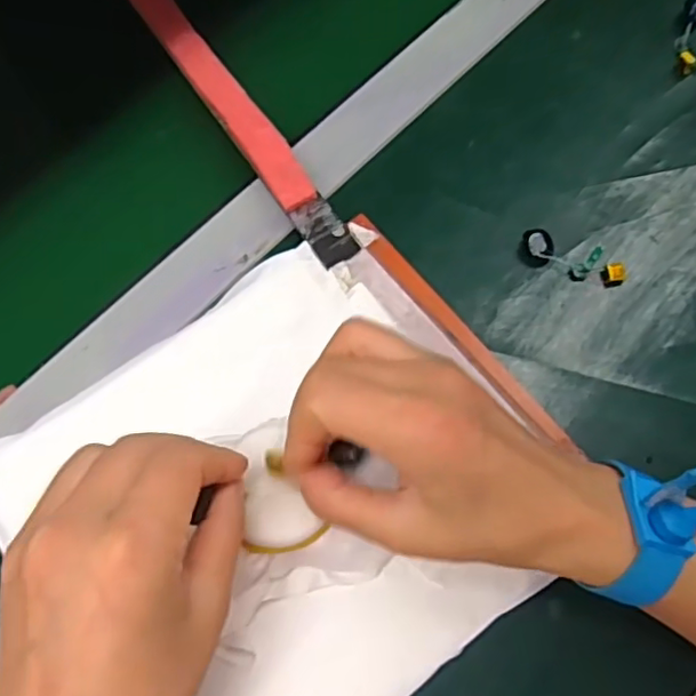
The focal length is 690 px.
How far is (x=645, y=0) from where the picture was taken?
43.9cm

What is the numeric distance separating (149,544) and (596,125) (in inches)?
13.73

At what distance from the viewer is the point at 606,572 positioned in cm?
26.0

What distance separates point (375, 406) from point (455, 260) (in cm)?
16.1

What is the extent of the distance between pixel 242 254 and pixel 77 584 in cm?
22.2

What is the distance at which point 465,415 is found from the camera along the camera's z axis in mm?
252

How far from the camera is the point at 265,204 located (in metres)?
0.402

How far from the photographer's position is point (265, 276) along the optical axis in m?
0.374

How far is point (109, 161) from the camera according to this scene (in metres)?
0.444

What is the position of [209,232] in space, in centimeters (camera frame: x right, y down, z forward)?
(-7.9, -6.6, 39.3)

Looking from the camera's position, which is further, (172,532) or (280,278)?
(280,278)

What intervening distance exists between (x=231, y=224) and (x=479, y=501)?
0.734ft

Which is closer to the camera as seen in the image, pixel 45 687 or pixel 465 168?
pixel 45 687

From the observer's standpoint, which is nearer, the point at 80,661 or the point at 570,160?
the point at 80,661

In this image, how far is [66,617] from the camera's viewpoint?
0.210 m

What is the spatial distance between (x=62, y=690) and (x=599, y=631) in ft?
0.742

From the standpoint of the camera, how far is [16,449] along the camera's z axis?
1.130 ft

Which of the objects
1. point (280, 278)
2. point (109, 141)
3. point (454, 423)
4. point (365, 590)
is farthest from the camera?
point (109, 141)

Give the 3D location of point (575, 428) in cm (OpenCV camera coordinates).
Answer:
(11.7, 4.1, 35.2)

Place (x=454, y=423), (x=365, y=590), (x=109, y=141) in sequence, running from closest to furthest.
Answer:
1. (x=454, y=423)
2. (x=365, y=590)
3. (x=109, y=141)

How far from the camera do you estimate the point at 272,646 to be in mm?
304

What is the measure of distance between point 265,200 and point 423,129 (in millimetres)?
104

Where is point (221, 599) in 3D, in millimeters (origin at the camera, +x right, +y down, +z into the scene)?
(-46, 91, 247)
